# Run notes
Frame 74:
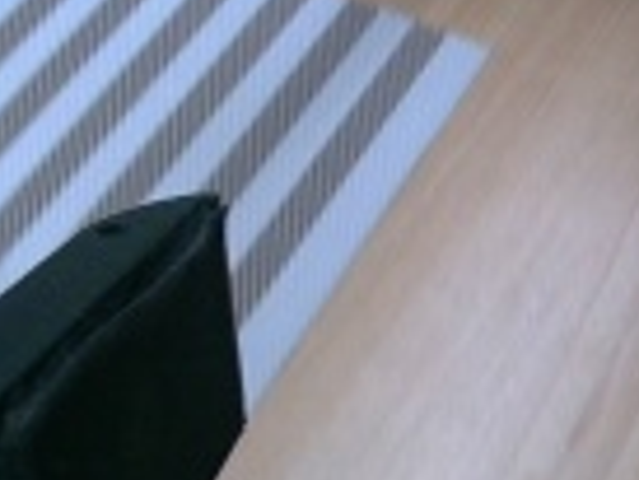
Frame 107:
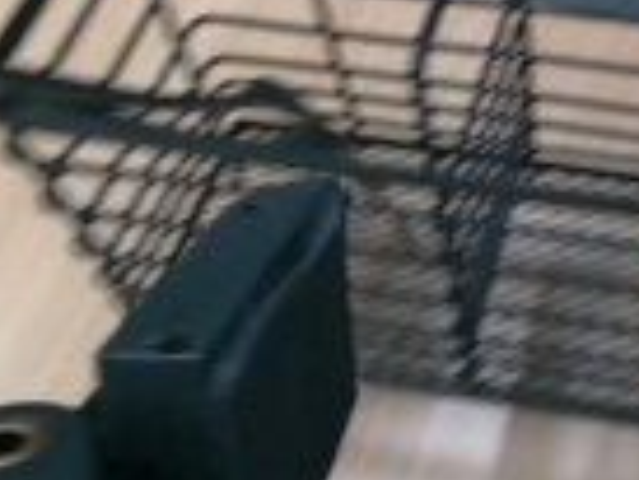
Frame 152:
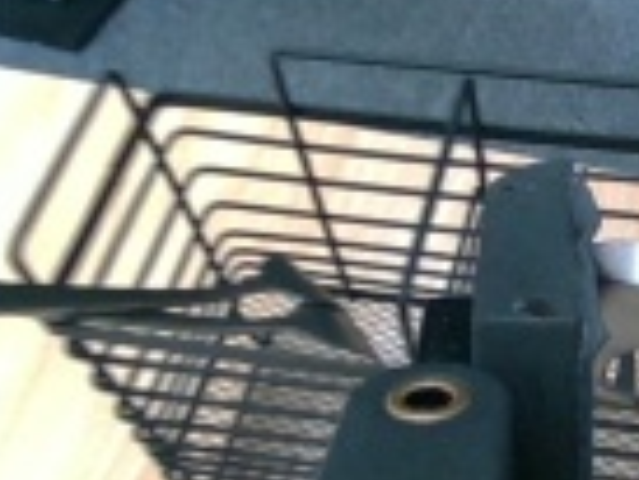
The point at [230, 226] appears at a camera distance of 0.443 meters.
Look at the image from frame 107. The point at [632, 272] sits 0.305 meters from the camera.
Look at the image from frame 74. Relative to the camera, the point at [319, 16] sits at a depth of 0.312 meters.
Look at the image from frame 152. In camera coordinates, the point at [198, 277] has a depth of 0.419 meters.
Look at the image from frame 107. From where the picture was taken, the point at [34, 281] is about 0.359 meters away.
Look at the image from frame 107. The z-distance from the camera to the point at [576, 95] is 0.347 meters.
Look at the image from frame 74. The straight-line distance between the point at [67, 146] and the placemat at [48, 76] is 0.028 meters.
